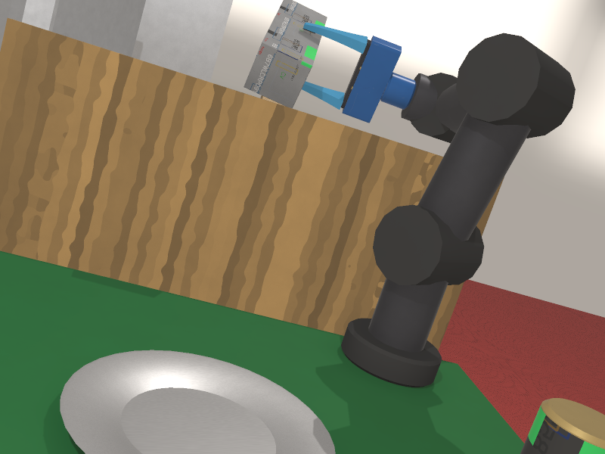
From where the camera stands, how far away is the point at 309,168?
2.888 feet

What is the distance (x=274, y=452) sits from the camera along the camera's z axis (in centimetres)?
51.3

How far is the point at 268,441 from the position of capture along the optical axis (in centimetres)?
52.7

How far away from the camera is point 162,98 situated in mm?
831

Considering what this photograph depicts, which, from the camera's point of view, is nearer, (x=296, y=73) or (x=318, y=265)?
(x=296, y=73)

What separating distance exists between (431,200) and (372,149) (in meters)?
0.18

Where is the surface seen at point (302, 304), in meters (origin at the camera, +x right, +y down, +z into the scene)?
(-0.001, 0.115, 0.927)

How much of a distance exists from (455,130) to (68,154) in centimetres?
53.9

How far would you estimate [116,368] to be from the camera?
1.797ft

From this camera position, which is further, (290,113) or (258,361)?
(290,113)

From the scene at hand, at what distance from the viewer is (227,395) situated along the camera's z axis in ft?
1.90

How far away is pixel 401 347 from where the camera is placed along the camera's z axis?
29.78 inches

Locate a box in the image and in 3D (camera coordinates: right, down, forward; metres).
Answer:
(286, 54), at (-0.022, -0.231, 0.843)

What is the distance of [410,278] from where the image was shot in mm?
724

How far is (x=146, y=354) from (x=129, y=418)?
0.311 feet

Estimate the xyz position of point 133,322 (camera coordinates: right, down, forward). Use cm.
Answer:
(-18.3, 10.4, 68.0)

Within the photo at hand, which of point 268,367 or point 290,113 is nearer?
point 268,367

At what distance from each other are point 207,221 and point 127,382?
36.9cm
